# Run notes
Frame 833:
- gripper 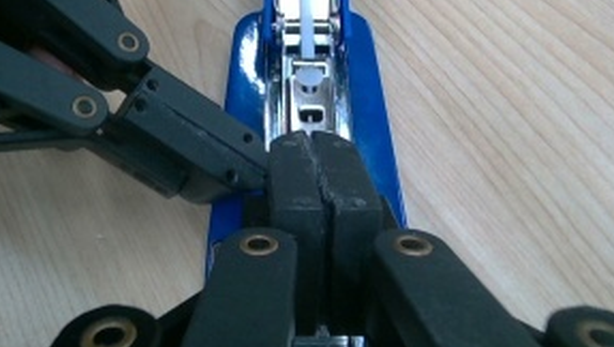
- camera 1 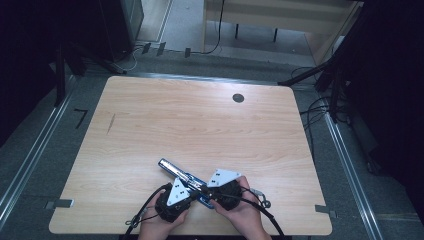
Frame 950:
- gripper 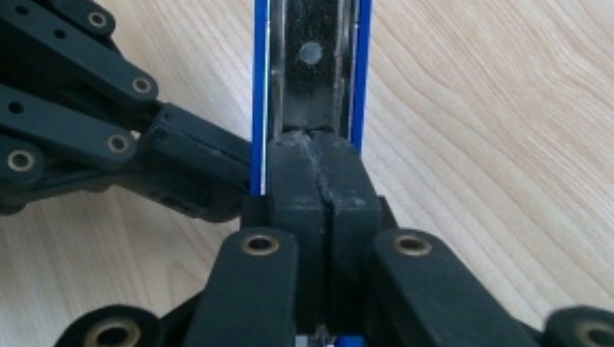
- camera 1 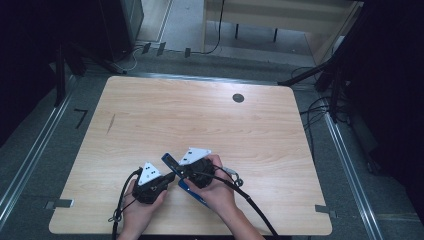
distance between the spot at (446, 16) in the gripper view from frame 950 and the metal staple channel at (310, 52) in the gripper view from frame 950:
14 cm.
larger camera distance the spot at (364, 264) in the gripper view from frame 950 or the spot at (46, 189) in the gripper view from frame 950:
The spot at (46, 189) in the gripper view from frame 950.
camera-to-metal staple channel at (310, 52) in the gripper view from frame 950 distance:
9 cm.
